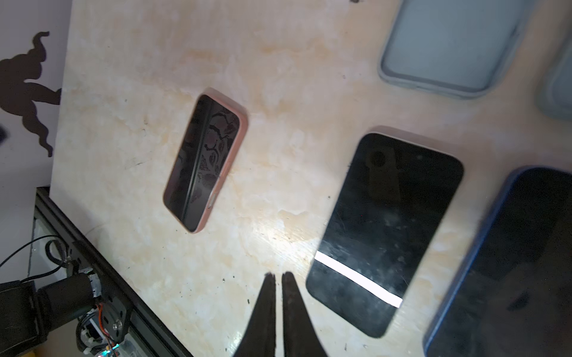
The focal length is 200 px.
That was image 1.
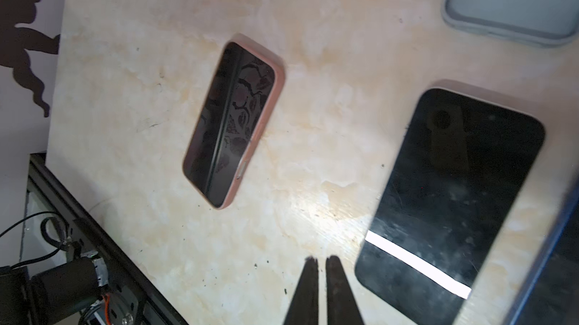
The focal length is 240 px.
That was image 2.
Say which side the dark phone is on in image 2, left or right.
right
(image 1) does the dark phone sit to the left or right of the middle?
right
